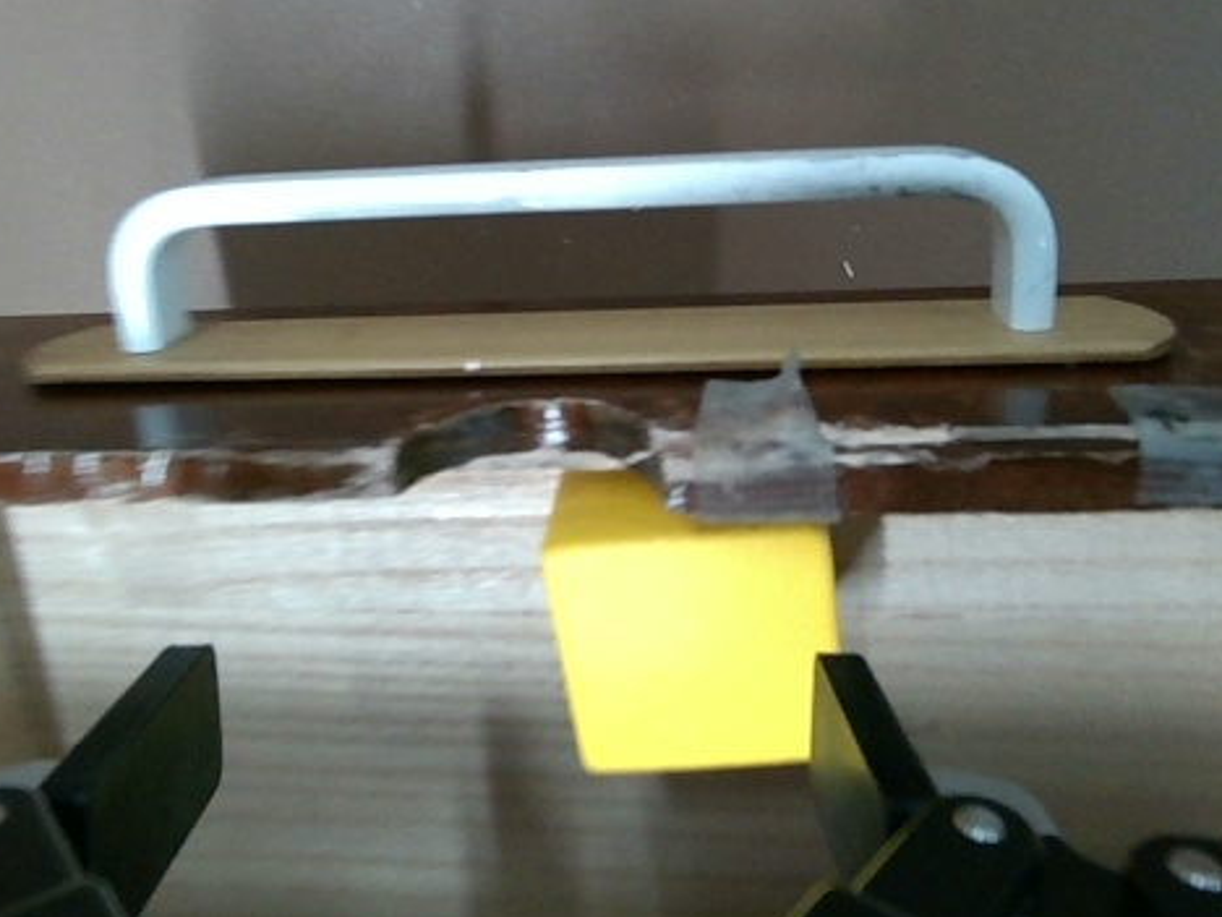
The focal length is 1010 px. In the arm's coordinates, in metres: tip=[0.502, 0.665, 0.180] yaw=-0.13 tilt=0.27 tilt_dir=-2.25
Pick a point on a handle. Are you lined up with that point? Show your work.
Handle: at (586, 184)
Spot straight below the gripper: (548, 592)
Gap right in the picture ≈ 0.006 m
Gap up in the picture ≈ 0.074 m
Picture right, in the arm's axes = (cos(yaw), sin(yaw)) = (cos(-0.13), sin(-0.13)) = (0.992, -0.130)
Picture up, in the arm's axes = (-sin(yaw), cos(yaw)) = (0.130, 0.992)
Move = gap right × picture right + gap up × picture up = 0.006 × (0.992, -0.130) + 0.074 × (0.130, 0.992) = (0.016, 0.073) m
New position = tip + move = (0.502, 0.665) + (0.016, 0.073) = (0.518, 0.738) m
Length of the move = √(0.016² + 0.073²) = 0.075 m
Lined up (within 0.02 m)? 0.075 ≥ 0.02, so no
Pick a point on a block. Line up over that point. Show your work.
Block: at (688, 620)
Spot straight below the gripper: (548, 592)
Gap right in the picture ≈ 0.026 m
Gap up in the picture ≈ -0.005 m
Picture right, in the arm's axes = (cos(yaw), sin(yaw)) = (cos(-0.13), sin(-0.13)) = (0.992, -0.130)
Picture up, in the arm's axes = (-sin(yaw), cos(yaw)) = (0.130, 0.992)
Move = gap right × picture right + gap up × picture up = 0.026 × (0.992, -0.130) + (-0.005) × (0.130, 0.992) = (0.025, -0.008) m
New position = tip + move = (0.502, 0.665) + (0.025, -0.008) = (0.527, 0.657) m
Length of the move = √(0.025² + (-0.008)²) = 0.026 m
Lined up already (within 0.02 m)? 0.026 ≥ 0.02, so no
